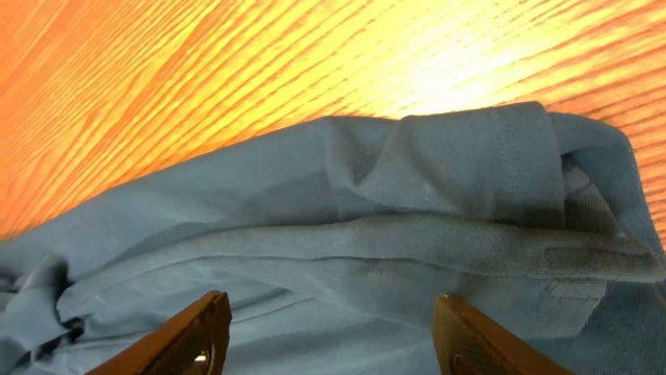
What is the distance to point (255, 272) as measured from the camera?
8.77 inches

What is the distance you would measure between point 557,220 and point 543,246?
0.015m

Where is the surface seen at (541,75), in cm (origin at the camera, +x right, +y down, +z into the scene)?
(10.3, -5.4, 16.4)

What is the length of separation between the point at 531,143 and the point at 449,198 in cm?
4.5

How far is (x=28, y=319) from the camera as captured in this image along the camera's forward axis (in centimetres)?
31.4

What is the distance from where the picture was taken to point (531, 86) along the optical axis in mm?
166

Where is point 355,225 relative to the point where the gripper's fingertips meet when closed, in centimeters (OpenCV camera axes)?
(1.4, -1.3, 9.5)

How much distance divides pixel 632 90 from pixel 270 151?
19.2 cm

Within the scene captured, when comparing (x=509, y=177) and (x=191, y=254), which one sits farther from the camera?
(x=191, y=254)

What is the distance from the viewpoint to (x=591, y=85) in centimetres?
15.6

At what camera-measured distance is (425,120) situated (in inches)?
7.03

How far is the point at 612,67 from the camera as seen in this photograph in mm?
152

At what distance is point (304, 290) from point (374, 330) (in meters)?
0.049

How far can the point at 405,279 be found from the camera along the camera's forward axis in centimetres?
18.1

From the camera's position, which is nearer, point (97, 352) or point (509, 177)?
point (509, 177)

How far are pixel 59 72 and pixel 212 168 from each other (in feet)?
0.704

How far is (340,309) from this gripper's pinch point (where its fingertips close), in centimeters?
12.8

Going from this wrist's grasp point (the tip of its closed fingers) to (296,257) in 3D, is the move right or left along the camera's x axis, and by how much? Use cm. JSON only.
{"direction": "left", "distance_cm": 2.1}

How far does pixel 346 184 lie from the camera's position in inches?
7.64

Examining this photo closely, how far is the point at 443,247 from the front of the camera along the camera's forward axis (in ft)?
0.556

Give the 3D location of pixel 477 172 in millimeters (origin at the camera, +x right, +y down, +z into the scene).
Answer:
(73, -7, 166)

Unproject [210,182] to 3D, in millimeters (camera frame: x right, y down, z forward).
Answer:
(-88, -2, 248)

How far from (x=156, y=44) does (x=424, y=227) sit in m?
0.246

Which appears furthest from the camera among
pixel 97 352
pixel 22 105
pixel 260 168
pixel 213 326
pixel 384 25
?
pixel 22 105

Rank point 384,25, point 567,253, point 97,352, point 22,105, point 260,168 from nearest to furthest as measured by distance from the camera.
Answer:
1. point 567,253
2. point 384,25
3. point 260,168
4. point 97,352
5. point 22,105

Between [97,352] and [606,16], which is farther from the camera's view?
[97,352]

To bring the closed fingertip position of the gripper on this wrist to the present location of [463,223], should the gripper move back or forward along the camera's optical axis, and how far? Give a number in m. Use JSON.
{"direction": "forward", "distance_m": 0.072}
